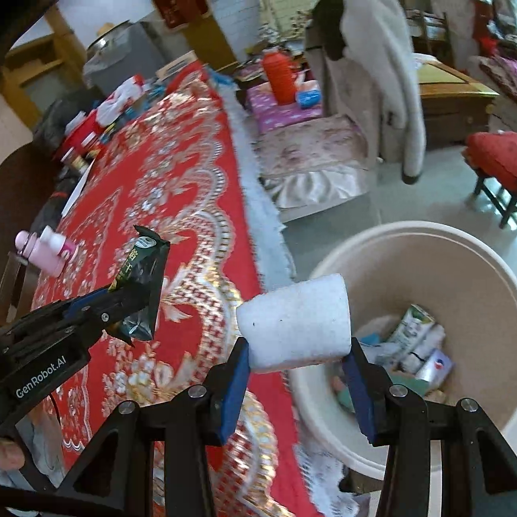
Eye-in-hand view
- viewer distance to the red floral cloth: 35 cm
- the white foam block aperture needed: 5 cm
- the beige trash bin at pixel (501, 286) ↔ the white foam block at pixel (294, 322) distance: 25 cm
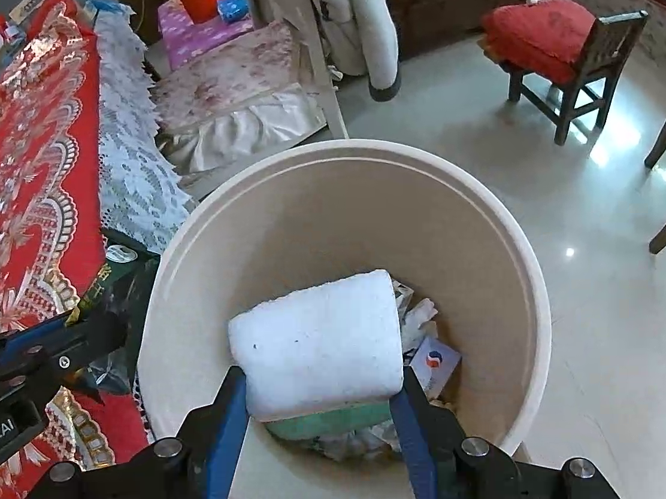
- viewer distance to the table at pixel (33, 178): 32 cm
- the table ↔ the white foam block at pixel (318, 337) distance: 41 cm
